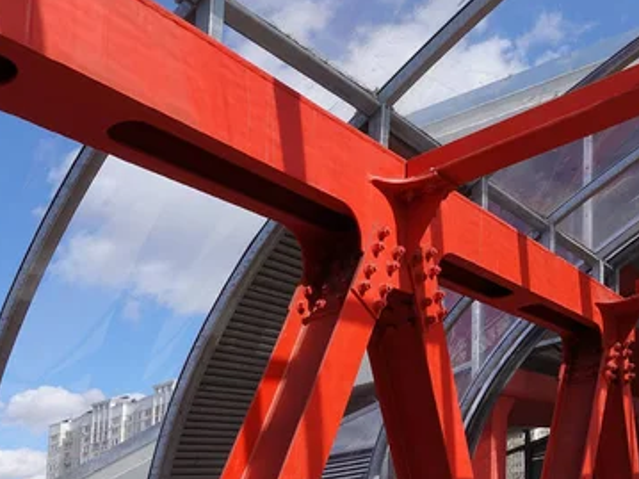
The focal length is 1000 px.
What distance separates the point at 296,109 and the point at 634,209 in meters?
10.2

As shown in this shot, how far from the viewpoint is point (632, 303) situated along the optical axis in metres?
10.6

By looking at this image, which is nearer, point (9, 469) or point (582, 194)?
point (9, 469)

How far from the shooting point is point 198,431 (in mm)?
10410

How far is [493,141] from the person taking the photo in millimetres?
6443

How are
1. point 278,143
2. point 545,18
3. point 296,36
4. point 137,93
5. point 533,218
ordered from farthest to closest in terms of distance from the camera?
point 533,218
point 545,18
point 296,36
point 278,143
point 137,93

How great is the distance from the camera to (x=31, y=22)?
13.2 ft

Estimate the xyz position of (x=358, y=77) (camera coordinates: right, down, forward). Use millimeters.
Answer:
(355, -1475, 9075)

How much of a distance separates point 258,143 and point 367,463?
28.6 feet

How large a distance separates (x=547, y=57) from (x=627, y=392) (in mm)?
3543

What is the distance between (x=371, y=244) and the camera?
627cm

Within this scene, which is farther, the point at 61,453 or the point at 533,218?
the point at 533,218

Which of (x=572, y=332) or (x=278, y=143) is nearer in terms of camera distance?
(x=278, y=143)

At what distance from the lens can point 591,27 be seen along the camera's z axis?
10326 millimetres

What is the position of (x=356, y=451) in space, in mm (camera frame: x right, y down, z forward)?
(487, 2813, 13441)

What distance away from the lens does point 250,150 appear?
5306 mm

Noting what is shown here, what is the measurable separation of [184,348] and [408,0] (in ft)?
13.5

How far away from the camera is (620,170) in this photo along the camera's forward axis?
43.8 feet

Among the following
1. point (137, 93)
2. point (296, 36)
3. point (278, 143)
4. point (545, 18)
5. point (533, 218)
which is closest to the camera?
point (137, 93)

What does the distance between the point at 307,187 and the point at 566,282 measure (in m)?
4.43

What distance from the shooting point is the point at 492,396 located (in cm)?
1513

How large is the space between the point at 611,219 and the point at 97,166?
9326 mm

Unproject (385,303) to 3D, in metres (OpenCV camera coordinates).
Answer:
(0.41, 0.40, 6.26)
